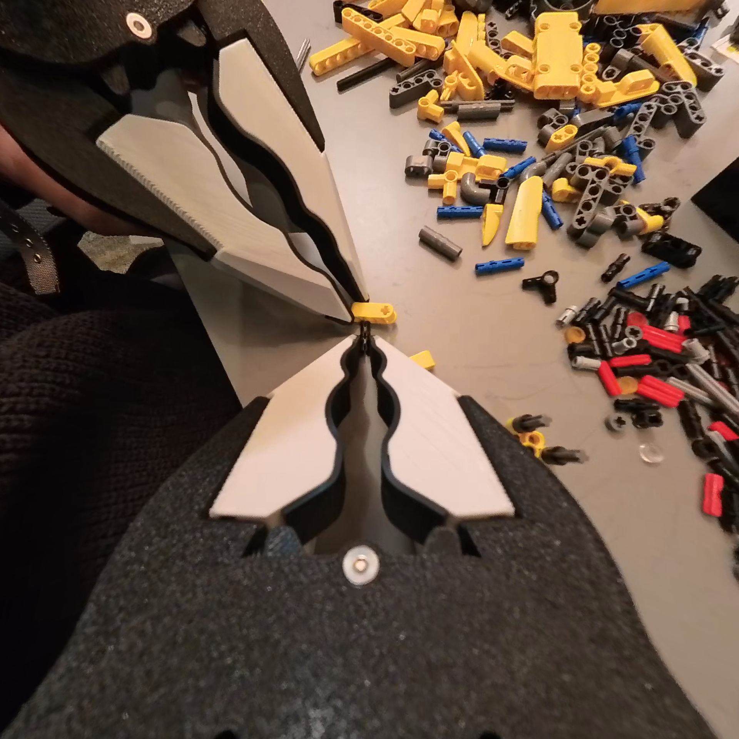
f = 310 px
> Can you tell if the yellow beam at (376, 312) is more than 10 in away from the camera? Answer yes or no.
No
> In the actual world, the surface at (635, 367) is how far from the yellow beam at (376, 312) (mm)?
119 mm
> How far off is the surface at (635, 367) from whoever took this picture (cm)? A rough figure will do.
14 cm
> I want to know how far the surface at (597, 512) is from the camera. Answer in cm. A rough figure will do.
13 cm
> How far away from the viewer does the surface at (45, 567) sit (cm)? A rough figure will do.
10 cm
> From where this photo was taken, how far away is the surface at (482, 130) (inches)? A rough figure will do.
7 in
